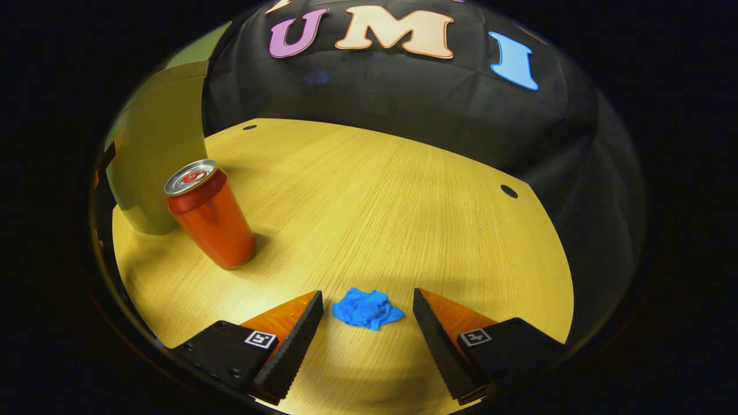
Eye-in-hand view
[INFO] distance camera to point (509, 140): 411 mm
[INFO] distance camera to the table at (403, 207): 265 mm
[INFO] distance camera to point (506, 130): 393 mm
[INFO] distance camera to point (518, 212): 304 mm
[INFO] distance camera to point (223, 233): 123 mm
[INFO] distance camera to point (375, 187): 298 mm
